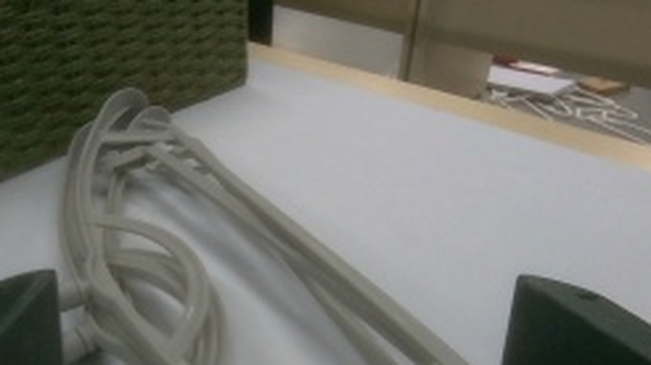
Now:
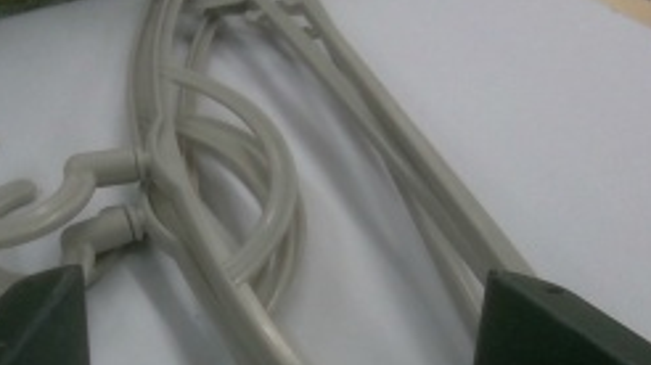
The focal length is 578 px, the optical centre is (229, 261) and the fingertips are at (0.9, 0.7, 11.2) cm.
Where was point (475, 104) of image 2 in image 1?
[346, 197]
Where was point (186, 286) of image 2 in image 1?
out of view
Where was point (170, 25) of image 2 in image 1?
[87, 184]
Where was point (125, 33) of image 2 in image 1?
[50, 198]
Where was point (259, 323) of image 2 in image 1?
out of view
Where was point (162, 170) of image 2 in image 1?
[100, 291]
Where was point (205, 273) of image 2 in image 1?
[148, 361]
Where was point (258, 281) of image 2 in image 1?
[192, 359]
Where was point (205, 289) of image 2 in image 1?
out of view
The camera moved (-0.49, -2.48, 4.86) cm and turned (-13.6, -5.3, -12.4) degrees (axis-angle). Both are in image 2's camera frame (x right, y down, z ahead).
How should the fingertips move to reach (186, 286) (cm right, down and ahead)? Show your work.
In image 1: out of view, so can't triangulate
Depth by eye ≈ 21.8 cm
Right of the camera = (x − centre x) × depth ÷ focal length = (186 − 229) × 21.8 ÷ 578 = -1.6 cm
Down from the camera = (y − centre y) × depth ÷ focal length = (286 − 261) × 21.8 ÷ 578 = 0.9 cm
From the fingertips = (right, down, depth) − fingertips = (-1.6, 0.9, 21.8) − (0.9, 0.7, 11.2) = (-2.5, 0.2, 10.6) cm
Between the fingers? no
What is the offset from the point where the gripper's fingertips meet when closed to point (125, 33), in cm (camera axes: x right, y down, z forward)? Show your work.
In image 1: (50, 198)
Lens distortion: small, but there's too little parallax to triangulate reliably
Depth by eye ≈ 32.6 cm
Right of the camera = (x − centre x) × depth ÷ focal length = (125 − 229) × 32.6 ÷ 578 = -5.9 cm
Down from the camera = (y − centre y) × depth ÷ focal length = (33 − 261) × 32.6 ÷ 578 = -12.9 cm
From the fingertips = (right, down, depth) − fingertips = (-5.9, -12.9, 32.6) − (0.9, 0.7, 11.2) = (-6.8, -13.6, 21.4) cm
Between the fingers? no
